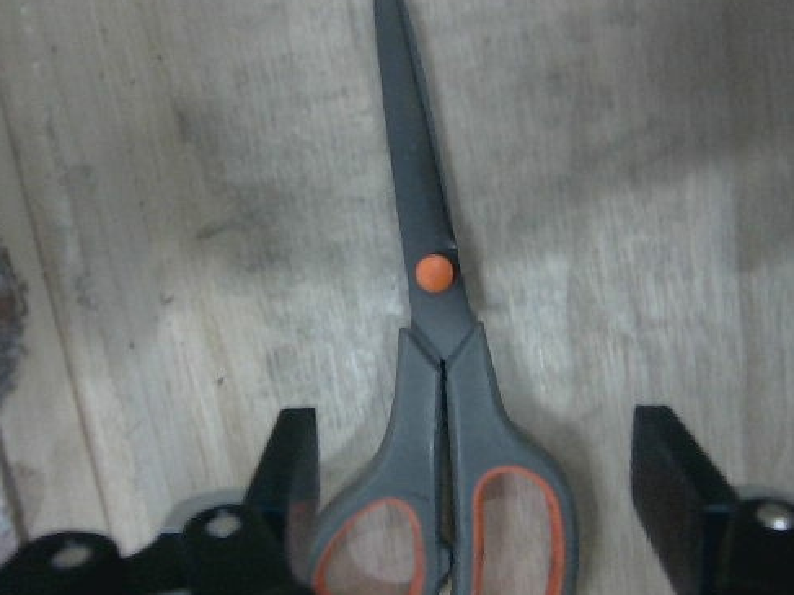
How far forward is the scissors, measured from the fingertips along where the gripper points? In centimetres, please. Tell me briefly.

4.3 centimeters along the approach axis.

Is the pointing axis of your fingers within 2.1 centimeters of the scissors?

Yes

